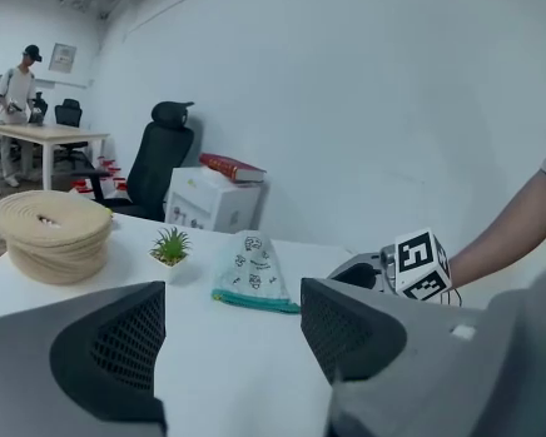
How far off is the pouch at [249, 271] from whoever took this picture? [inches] 14 inches.
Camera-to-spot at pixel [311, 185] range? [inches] 31 inches.
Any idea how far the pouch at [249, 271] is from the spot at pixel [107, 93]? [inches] 127 inches.
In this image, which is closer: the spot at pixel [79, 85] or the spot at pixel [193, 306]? The spot at pixel [193, 306].
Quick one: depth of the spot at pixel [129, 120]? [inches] 56 inches.
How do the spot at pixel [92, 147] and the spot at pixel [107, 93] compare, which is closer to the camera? The spot at pixel [107, 93].
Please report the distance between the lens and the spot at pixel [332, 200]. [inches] 30 inches.
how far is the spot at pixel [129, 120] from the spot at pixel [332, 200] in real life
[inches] 80 inches.
